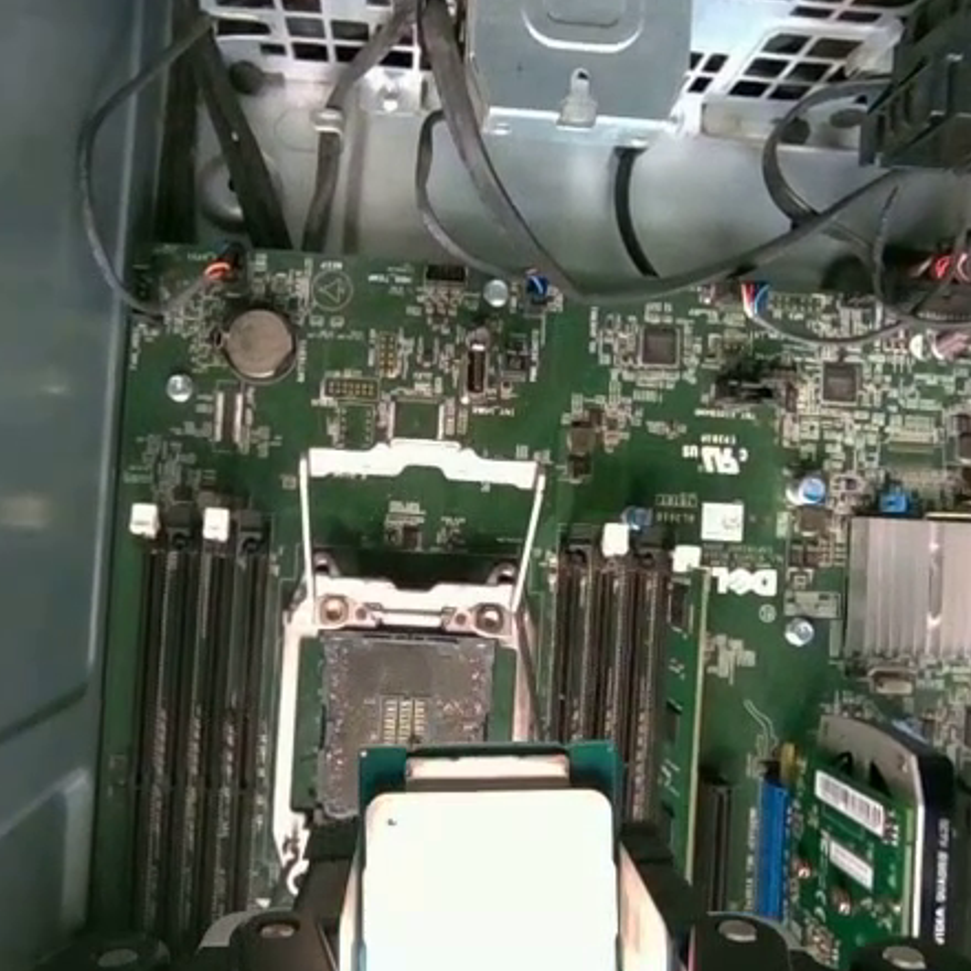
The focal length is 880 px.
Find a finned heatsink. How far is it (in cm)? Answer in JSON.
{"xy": [927, 588], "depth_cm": 26.1}
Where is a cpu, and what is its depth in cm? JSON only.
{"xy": [486, 897], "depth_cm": 14.4}
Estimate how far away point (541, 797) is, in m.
0.146
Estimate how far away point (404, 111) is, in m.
0.284
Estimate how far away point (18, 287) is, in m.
0.197
